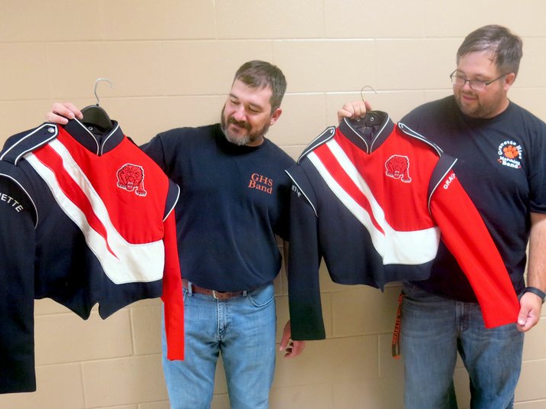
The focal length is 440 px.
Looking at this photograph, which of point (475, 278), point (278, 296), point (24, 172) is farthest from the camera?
point (278, 296)

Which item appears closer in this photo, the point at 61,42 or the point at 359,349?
the point at 61,42

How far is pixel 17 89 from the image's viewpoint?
1677 mm

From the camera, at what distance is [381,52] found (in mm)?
1836

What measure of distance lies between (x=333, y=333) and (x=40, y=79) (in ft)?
5.26

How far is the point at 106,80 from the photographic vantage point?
1.59 meters

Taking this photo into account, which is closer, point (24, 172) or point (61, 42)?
point (24, 172)

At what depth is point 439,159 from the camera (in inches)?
58.1

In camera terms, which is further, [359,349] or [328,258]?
[359,349]

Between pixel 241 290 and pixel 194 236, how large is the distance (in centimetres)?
24

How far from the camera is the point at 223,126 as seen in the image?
148 cm

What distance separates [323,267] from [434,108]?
80cm

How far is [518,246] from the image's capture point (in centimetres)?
155

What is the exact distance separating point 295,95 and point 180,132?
543 mm

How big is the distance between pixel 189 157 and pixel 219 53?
52 cm

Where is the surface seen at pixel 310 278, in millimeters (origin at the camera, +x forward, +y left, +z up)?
(1486, -128, -254)

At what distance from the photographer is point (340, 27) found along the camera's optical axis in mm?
1799

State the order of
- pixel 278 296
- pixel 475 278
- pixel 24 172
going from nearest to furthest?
pixel 24 172 < pixel 475 278 < pixel 278 296

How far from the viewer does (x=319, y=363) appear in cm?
198

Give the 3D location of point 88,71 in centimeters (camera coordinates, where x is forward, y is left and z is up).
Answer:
(170, 71, 52)

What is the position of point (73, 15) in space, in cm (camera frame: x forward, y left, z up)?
(167, 76, 72)

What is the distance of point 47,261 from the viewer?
4.11ft

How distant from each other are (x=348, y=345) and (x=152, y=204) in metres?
1.15
